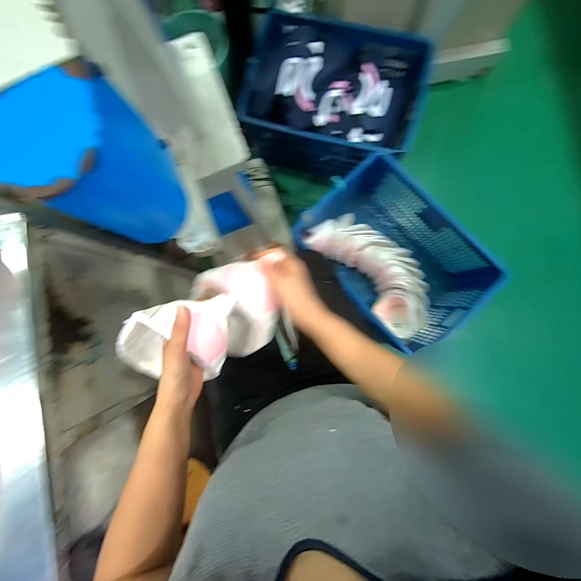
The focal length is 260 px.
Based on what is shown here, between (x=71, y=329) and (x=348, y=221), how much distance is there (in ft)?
3.139

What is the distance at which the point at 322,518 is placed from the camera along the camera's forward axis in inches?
7.92

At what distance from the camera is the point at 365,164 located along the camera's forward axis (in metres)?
0.878

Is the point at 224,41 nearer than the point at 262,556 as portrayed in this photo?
No

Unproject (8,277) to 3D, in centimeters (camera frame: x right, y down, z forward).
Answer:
(-43.8, -2.1, 41.3)

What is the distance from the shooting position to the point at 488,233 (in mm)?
1537

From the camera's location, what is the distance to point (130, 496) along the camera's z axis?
311mm

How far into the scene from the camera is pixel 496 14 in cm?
123.0

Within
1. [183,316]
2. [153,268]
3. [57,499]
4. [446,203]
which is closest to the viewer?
[183,316]

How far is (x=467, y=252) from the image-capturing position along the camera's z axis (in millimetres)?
906

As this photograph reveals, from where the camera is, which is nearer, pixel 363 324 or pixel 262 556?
pixel 262 556

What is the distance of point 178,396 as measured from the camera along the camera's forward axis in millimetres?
334

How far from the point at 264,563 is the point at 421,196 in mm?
955

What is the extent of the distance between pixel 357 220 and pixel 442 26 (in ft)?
2.471

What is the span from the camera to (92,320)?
52.7 cm

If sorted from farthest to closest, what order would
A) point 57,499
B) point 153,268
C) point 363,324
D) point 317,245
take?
point 317,245
point 363,324
point 153,268
point 57,499

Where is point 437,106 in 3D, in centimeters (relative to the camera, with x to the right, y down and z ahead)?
(91.9, -115.4, 165.2)

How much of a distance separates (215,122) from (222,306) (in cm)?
38.5

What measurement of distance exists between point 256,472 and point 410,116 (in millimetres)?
1125

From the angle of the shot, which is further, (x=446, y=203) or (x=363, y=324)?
(x=446, y=203)

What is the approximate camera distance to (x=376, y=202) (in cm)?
107.7

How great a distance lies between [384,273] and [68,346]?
94.5cm

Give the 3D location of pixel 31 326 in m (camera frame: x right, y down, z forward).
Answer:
(-0.402, 0.055, 0.413)
